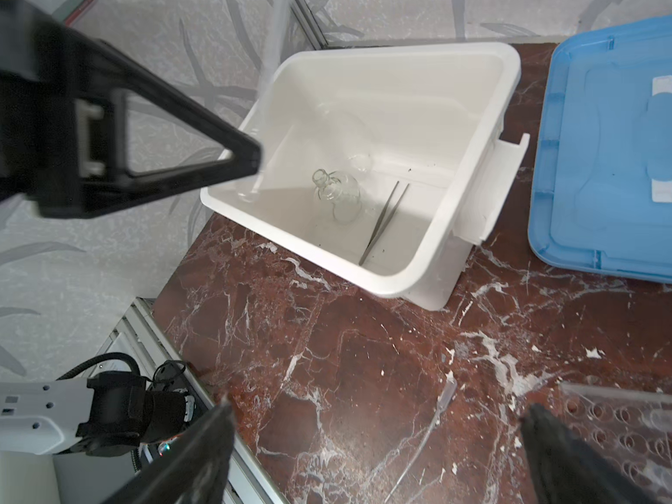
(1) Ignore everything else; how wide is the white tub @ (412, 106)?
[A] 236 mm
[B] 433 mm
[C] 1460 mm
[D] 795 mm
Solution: [A] 236 mm
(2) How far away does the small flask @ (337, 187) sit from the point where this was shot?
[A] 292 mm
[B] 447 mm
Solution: [B] 447 mm
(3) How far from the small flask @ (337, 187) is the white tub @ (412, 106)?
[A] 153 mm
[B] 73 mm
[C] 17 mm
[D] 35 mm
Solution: [A] 153 mm
